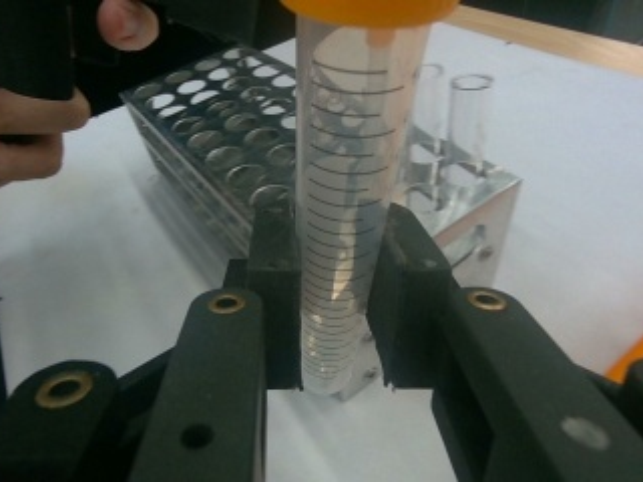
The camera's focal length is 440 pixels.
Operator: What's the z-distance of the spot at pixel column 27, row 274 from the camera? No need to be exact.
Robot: Approximately 28 cm.
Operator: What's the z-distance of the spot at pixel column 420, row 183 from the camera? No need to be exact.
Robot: Approximately 19 cm.
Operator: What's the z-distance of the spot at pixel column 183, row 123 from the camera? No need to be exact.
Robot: Approximately 25 cm.
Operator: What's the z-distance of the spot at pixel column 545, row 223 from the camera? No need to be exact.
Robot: Approximately 26 cm.
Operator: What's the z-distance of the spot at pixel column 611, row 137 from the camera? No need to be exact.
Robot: Approximately 32 cm.
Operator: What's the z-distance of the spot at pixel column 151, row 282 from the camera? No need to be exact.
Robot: Approximately 27 cm.
